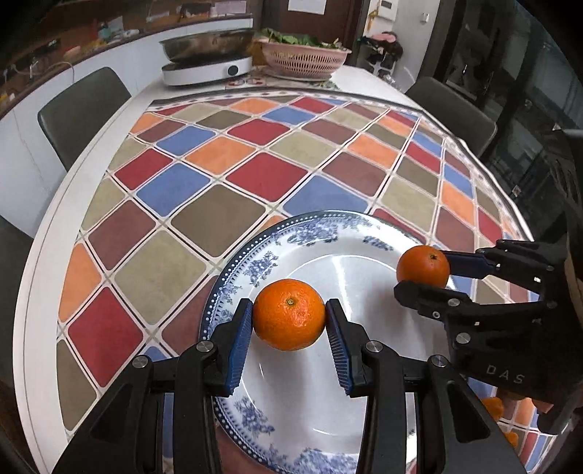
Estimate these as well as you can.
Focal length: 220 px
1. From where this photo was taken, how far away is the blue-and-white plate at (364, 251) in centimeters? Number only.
18.6
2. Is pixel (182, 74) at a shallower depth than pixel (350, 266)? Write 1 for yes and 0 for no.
0
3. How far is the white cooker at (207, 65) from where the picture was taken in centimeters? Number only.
36.0
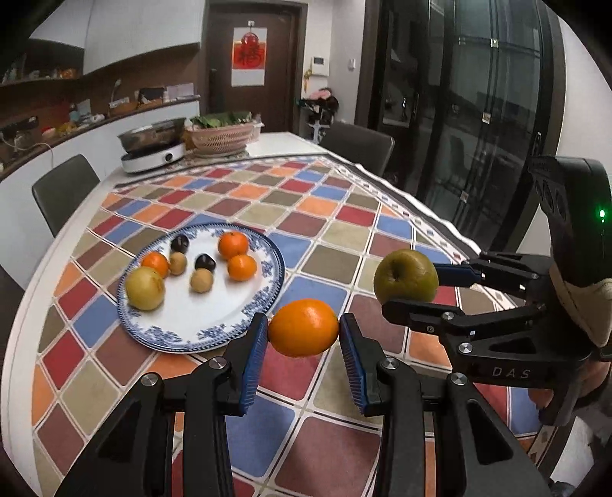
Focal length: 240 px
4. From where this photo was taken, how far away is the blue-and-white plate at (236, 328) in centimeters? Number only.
21.2
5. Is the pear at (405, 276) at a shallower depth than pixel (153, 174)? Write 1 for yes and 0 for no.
1
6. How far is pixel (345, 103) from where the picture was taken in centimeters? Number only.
174.7
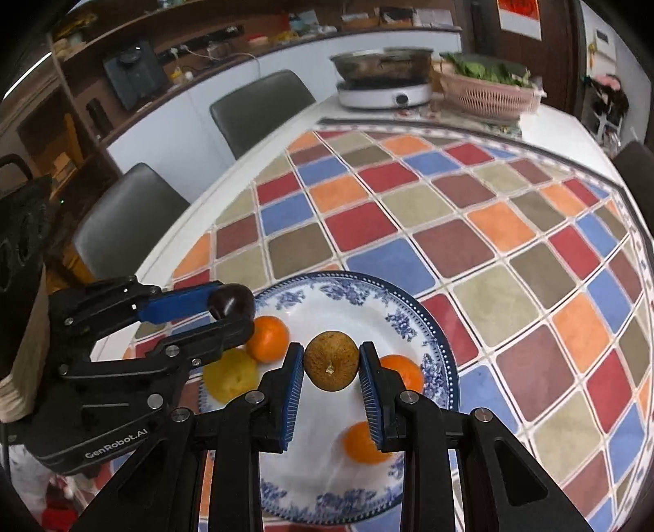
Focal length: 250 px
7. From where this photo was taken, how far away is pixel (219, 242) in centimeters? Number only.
33.2
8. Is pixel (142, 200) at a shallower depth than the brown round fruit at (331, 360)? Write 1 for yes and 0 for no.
0
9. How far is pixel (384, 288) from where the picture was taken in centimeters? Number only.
21.5
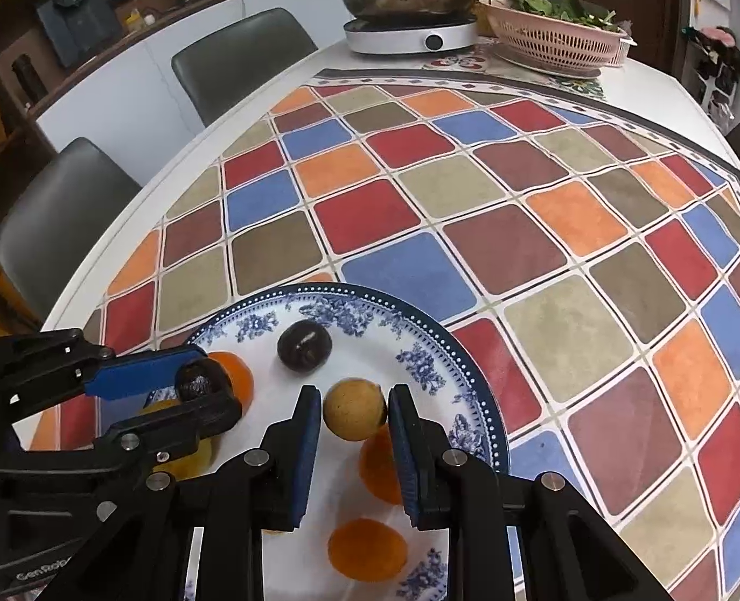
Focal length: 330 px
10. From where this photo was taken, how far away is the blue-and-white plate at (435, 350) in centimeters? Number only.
16.9
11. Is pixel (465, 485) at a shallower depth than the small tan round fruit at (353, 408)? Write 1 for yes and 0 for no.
1
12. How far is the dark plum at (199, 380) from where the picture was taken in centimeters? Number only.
12.7
